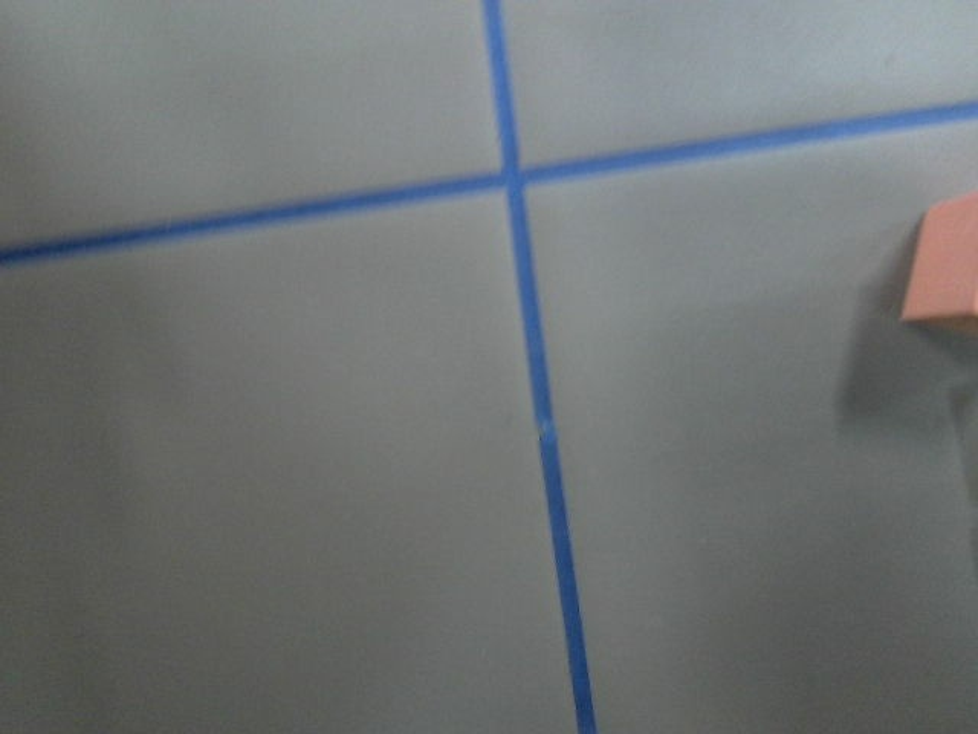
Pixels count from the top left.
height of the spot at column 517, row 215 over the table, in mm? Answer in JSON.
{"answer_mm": 0}
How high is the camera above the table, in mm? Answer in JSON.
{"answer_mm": 388}
